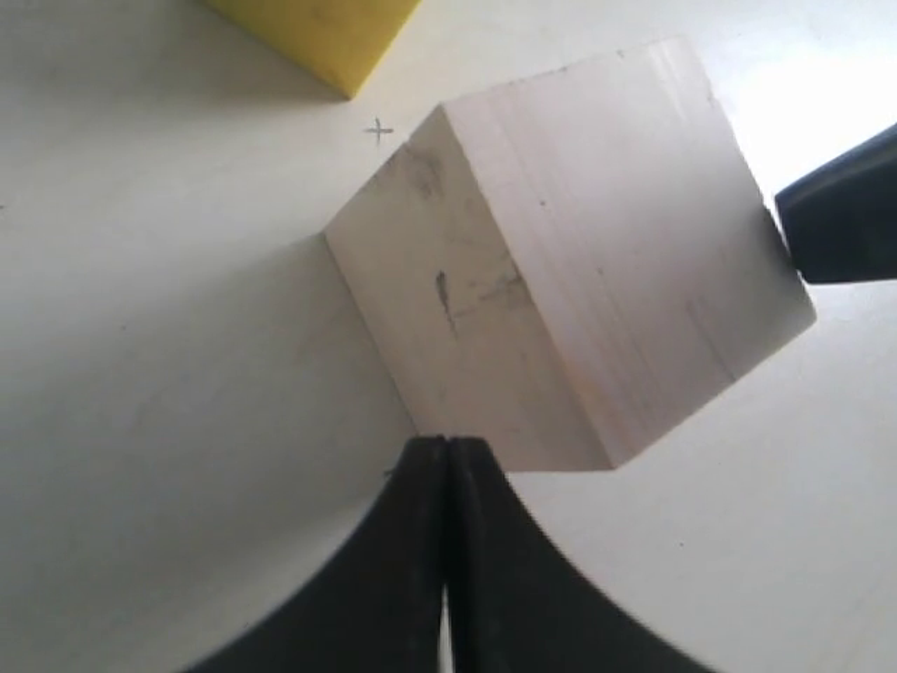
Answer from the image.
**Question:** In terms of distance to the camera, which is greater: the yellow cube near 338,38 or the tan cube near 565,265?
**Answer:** yellow cube

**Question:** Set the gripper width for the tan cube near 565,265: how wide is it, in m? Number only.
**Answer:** 0.070

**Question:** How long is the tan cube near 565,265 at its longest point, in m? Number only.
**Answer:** 0.103

